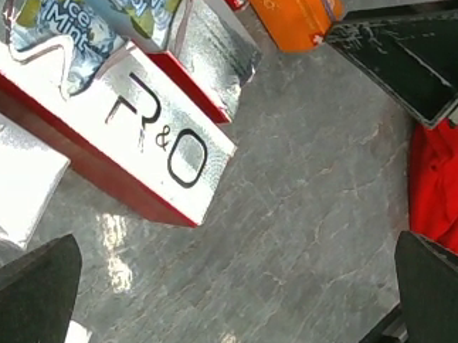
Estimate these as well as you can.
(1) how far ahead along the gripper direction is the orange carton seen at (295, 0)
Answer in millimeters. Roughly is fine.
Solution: 213
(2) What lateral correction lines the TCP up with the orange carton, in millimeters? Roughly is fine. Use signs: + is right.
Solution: 34
